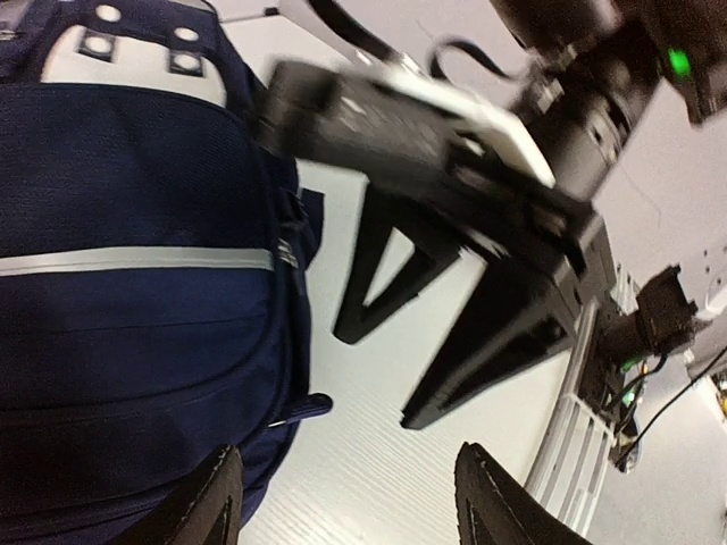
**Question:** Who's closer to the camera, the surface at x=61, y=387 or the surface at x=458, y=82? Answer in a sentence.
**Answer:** It's the surface at x=61, y=387.

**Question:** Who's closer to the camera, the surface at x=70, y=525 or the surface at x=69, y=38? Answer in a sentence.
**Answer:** It's the surface at x=70, y=525.

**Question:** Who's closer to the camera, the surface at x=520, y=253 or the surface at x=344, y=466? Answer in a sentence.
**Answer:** It's the surface at x=520, y=253.

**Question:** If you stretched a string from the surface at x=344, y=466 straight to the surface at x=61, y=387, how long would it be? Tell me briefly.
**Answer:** Close to 208 millimetres.

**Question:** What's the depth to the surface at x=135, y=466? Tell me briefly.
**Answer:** Close to 112 millimetres.

